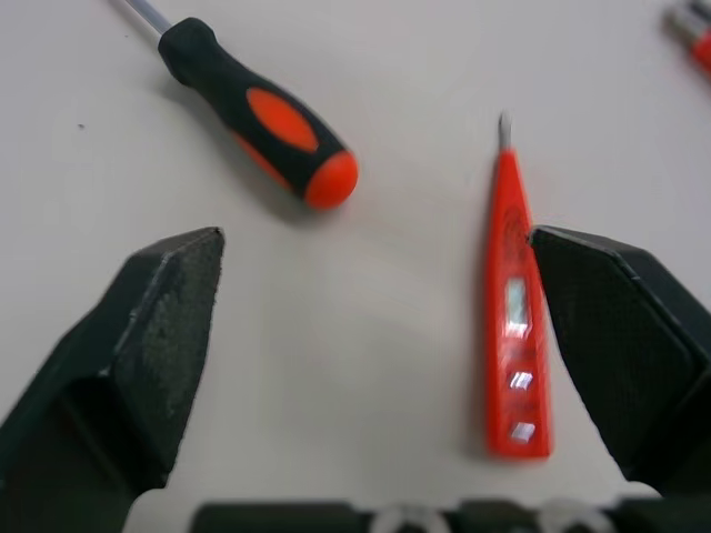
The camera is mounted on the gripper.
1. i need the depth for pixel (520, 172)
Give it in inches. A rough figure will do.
approx. 7in
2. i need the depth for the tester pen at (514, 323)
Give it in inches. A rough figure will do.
approx. 6in
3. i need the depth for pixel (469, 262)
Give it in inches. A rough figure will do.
approx. 6in
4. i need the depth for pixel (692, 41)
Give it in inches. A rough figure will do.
approx. 8in
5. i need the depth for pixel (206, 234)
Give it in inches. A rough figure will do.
approx. 4in
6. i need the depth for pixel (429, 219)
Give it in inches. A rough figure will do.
approx. 6in
